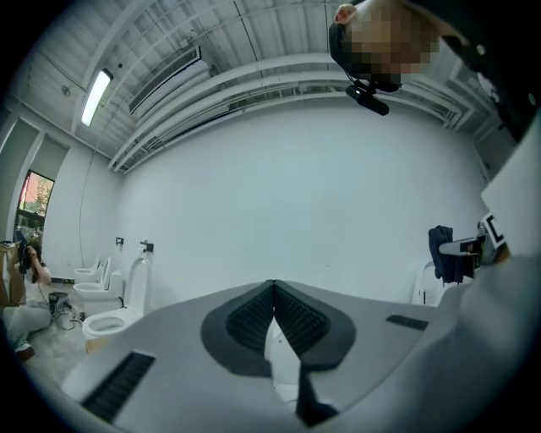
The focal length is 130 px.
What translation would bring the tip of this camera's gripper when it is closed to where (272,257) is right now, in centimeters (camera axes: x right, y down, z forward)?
(0.5, 18.9, 65.7)

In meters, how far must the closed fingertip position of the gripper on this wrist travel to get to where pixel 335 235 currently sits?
0.714

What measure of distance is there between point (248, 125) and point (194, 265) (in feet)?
4.582

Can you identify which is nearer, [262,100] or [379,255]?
[379,255]

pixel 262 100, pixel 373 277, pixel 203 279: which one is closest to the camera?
pixel 373 277

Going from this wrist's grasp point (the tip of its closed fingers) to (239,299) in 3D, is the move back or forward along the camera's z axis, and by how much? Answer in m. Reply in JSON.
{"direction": "back", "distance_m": 0.034}

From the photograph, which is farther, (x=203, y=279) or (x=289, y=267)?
(x=203, y=279)

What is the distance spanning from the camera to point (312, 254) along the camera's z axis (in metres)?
0.718

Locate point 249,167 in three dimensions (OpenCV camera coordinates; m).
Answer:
(-0.167, -0.407, 0.984)

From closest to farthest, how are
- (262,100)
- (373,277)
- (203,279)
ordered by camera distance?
(373,277), (203,279), (262,100)

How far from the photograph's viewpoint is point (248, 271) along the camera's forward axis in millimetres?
782

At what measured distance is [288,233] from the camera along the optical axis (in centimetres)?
78.2

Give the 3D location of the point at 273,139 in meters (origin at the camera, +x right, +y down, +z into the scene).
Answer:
(0.026, -0.689, 1.007)

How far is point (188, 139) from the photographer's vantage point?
52.86 inches

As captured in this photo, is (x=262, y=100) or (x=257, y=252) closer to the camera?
(x=257, y=252)

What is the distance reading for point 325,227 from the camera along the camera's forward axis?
739 millimetres

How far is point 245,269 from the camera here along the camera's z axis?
79.0 cm

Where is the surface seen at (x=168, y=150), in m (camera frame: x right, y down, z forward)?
(-1.467, -0.984, 1.425)

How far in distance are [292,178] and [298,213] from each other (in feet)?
0.879

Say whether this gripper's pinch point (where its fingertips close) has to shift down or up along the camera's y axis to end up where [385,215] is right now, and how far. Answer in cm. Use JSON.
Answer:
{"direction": "up", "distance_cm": 7.3}

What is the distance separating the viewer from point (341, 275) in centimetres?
64.7

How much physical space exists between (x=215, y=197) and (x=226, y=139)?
66.4 centimetres

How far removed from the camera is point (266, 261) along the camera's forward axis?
2.526ft

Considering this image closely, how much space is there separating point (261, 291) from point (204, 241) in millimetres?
980

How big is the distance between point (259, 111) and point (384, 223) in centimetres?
155.4

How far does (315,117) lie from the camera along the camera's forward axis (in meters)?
0.972

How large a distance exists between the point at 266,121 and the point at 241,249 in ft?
3.952
